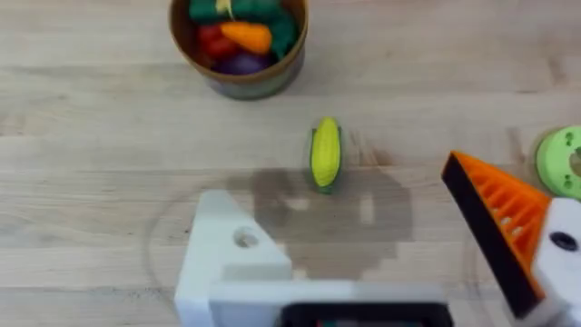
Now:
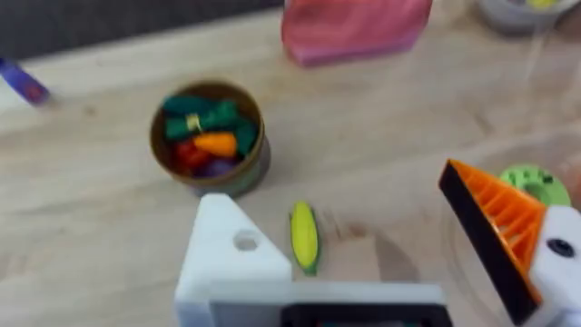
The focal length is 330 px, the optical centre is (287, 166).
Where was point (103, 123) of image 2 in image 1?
out of view
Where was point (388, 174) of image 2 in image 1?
[431, 106]
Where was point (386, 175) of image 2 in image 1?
[428, 107]
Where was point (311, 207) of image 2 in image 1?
[339, 126]
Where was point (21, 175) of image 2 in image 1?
[16, 24]
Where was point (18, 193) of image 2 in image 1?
[14, 46]
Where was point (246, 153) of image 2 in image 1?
[280, 54]
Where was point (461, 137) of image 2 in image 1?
[524, 79]
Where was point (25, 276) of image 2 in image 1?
[27, 140]
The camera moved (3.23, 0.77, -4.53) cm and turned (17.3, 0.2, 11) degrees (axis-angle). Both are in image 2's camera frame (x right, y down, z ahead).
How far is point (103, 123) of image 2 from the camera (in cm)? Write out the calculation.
In image 1: out of view, so can't triangulate
Depth by eye ≈ 57.2 cm
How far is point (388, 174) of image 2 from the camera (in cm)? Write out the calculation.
In image 1: (431, 106)
Lens distortion: small
With the camera's turn undone = (431, 106) rotated by (-17.3, -0.2, -11) degrees = (422, 180)
Parallax in x = 422 - 388 = 34 px
Pixels from centre = 422 - 287 = 135 px
Depth = (focal length * move right - pixels from centre * move ahead) / parallax = (330 * 3.23 - 135 * (-4.53)) / 34 = (1065.9 - (-611.55)) / 34 = 1677.45 / 34 = 49.3 cm
